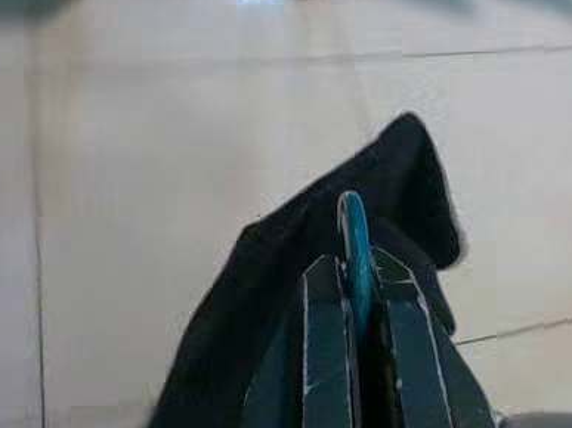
When the surface at (x=458, y=411) and the surface at (x=101, y=19) are compared by distance to the camera, the closer is the surface at (x=458, y=411).
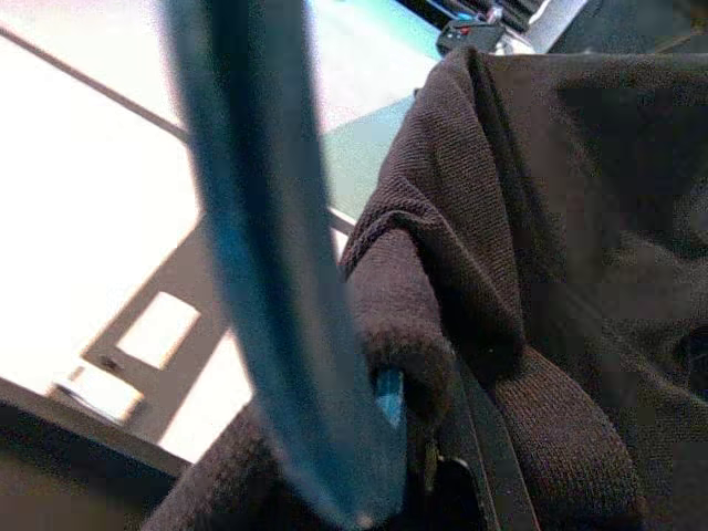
When the translucent blue strip at (x=277, y=277) and the surface at (x=491, y=315) are compared by distance to the camera, the closer is the translucent blue strip at (x=277, y=277).
